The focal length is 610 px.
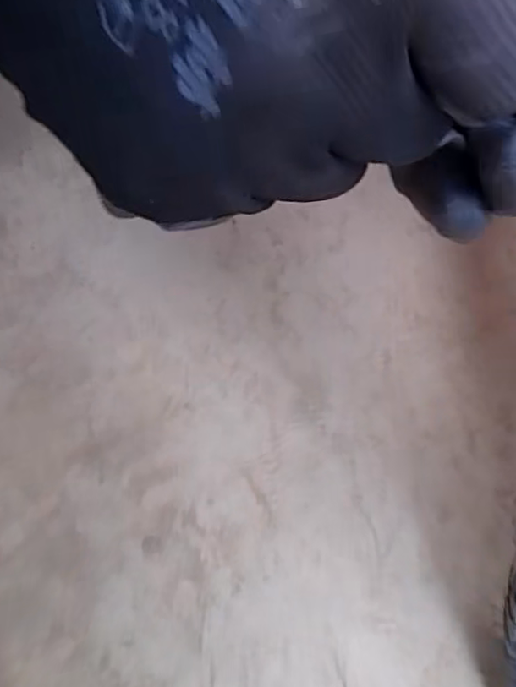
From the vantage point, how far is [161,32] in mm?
100

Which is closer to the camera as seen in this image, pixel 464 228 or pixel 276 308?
pixel 464 228

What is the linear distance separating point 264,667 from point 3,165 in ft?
1.46

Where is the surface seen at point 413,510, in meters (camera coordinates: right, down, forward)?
(0.113, 0.121, 0.451)

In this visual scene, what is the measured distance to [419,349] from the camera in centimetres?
47.8

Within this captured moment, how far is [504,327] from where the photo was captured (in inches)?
18.89

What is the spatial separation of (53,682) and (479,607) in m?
0.30

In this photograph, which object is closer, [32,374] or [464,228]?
[464,228]

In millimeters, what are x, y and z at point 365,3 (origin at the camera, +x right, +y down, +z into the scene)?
(18, -55, 97)

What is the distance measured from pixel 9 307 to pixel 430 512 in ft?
1.18

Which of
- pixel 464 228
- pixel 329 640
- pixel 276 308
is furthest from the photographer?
pixel 276 308

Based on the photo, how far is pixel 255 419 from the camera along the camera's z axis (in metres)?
0.47

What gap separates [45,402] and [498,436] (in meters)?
0.35

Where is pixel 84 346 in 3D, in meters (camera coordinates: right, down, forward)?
(-0.137, 0.002, 0.478)

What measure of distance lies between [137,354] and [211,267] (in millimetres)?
91

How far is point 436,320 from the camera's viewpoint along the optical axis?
483 millimetres

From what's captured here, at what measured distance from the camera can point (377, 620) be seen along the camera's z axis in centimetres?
43.9

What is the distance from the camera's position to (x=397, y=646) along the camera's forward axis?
0.44 meters

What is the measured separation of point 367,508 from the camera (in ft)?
1.49

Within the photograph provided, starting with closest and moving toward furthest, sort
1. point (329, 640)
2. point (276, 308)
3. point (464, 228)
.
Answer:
point (464, 228)
point (329, 640)
point (276, 308)

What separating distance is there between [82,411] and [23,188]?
0.647 feet

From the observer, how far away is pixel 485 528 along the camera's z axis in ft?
1.47
